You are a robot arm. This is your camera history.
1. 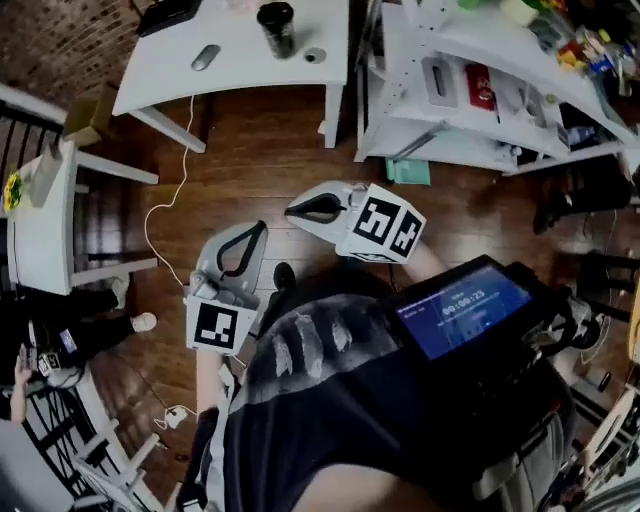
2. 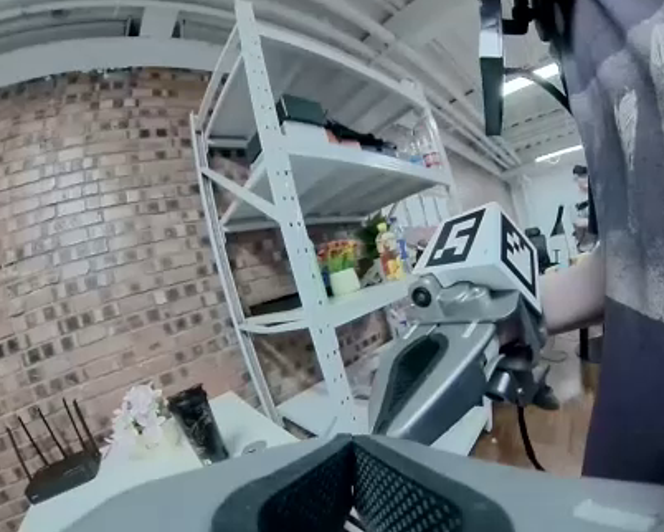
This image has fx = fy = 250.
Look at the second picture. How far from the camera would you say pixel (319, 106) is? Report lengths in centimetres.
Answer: 72.6
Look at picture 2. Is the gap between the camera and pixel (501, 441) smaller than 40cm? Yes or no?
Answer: no
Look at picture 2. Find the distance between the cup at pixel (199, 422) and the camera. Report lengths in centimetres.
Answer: 41.8
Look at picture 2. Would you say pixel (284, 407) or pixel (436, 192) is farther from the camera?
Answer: pixel (436, 192)
